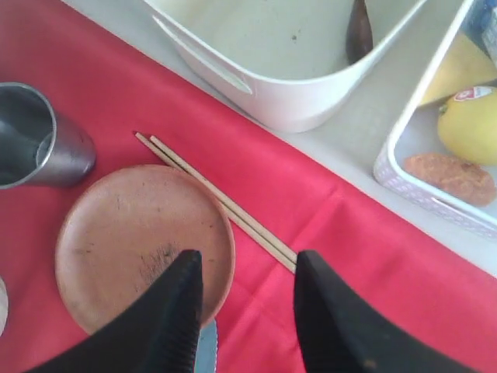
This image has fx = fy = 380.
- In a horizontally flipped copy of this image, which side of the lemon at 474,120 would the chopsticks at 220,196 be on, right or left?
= right
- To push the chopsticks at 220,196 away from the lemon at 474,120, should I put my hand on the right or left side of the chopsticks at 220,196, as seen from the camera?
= right
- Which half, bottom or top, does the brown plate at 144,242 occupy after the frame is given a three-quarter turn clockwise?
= bottom
